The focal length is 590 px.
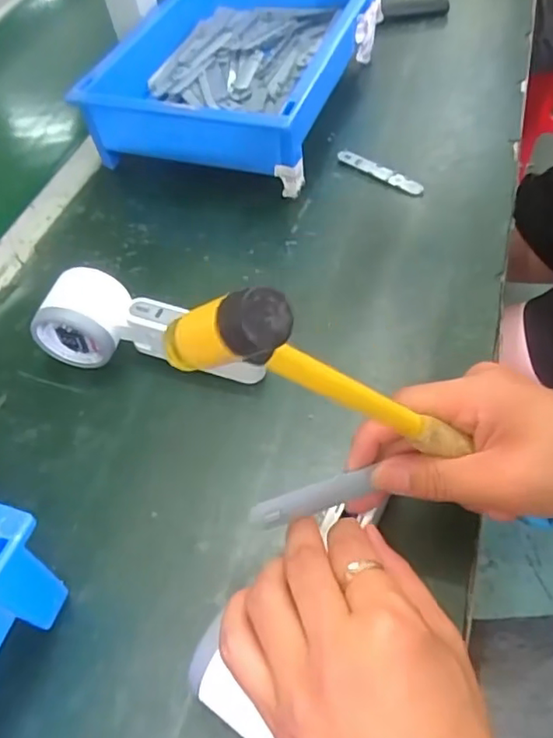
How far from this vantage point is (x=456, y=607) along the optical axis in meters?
0.33

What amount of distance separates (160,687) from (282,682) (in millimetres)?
118

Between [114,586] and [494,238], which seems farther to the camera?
[494,238]

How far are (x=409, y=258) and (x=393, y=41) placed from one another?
16.17 inches

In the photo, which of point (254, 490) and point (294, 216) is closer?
point (254, 490)

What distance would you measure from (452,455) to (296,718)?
0.14 meters

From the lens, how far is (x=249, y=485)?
382 millimetres

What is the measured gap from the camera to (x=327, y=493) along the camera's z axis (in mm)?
305

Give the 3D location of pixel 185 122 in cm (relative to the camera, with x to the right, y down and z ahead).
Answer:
(-7.7, -21.0, 50.5)

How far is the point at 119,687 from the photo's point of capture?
32.6 centimetres

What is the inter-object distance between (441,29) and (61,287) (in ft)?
2.05

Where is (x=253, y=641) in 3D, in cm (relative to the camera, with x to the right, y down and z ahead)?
(-0.9, 11.3, 24.9)

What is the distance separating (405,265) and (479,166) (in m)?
0.16

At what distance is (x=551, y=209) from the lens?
31.51 inches

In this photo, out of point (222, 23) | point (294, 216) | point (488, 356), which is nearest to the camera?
point (488, 356)

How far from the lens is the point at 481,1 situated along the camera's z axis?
789 millimetres

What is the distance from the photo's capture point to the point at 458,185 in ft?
1.78

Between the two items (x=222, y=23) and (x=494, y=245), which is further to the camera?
(x=222, y=23)

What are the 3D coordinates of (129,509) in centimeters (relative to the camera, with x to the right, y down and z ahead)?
(-9.4, 8.9, 38.6)

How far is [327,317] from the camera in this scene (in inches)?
18.00

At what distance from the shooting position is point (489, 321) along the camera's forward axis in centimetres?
44.0

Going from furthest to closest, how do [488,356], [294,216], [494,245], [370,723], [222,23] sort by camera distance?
[222,23] → [294,216] → [494,245] → [488,356] → [370,723]

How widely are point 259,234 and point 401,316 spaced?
155 millimetres
